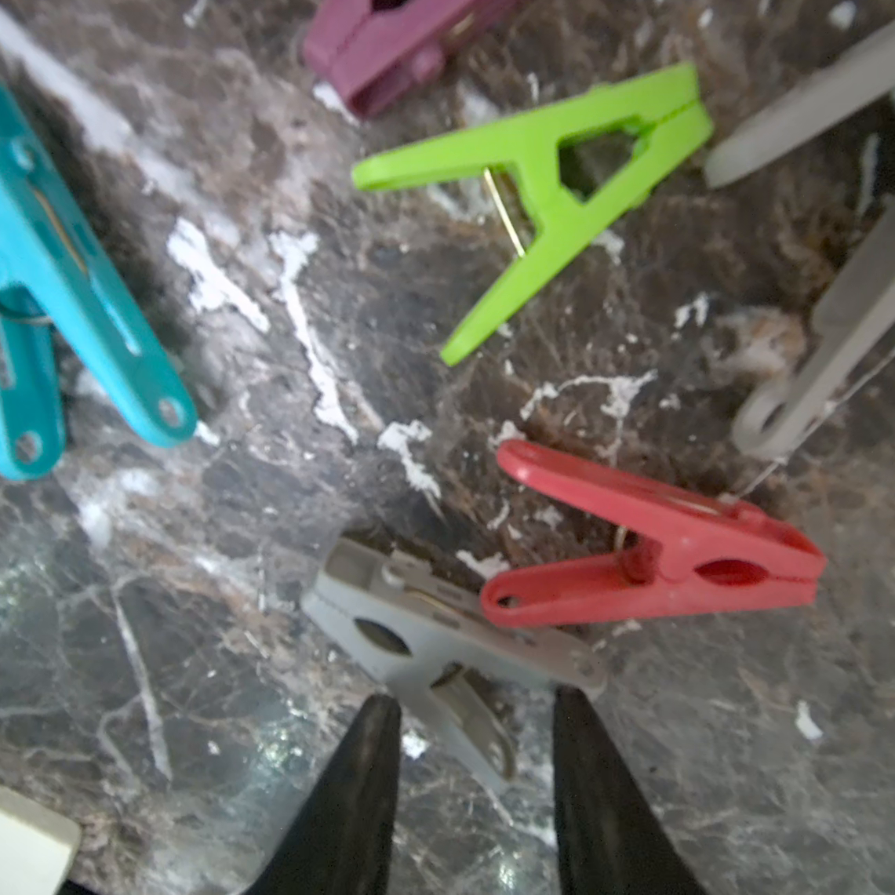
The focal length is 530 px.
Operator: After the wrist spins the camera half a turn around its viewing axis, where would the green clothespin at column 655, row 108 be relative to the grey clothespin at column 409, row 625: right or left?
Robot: Left.
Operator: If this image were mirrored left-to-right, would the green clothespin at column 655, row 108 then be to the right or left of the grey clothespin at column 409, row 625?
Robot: Left.
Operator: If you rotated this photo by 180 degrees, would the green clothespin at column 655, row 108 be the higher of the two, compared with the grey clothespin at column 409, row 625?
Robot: No.
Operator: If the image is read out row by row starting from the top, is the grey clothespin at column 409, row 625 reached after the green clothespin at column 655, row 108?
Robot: Yes.
